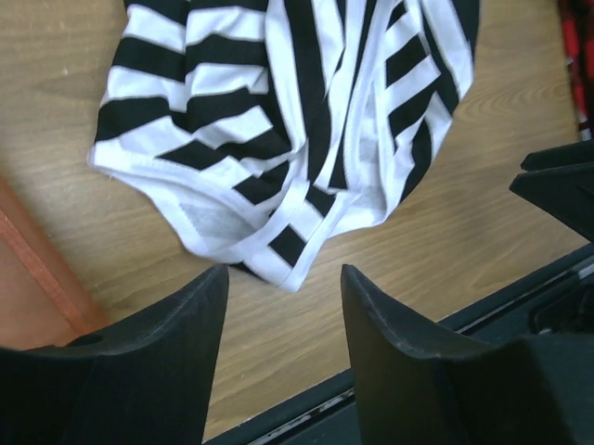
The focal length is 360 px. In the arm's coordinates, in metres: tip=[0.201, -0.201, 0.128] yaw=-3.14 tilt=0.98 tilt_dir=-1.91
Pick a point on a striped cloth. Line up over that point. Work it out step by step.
Striped cloth: at (275, 124)
Going straight down, the gripper lands at: (228, 260)
Offset right in the picture: about 0.035 m
Offset up in the picture: about 0.092 m
Picture right, in the arm's axes = (cos(yaw), sin(yaw)) = (cos(-3.14), sin(-3.14)) = (-1.000, -0.002)
Picture up, in the arm's axes = (-sin(yaw), cos(yaw)) = (0.002, -1.000)
Move = offset right * picture right + offset up * picture up = 0.035 * (-1.000, -0.002) + 0.092 * (0.002, -1.000) = (-0.035, -0.092) m
Goal = tip + move = (0.201, -0.201) + (-0.035, -0.092) = (0.166, -0.293) m
Length of the move = sqrt((-0.035)^2 + (-0.092)^2) = 0.098 m
Lined up before moving (within 0.02 m)? 0.098 >= 0.02, so no
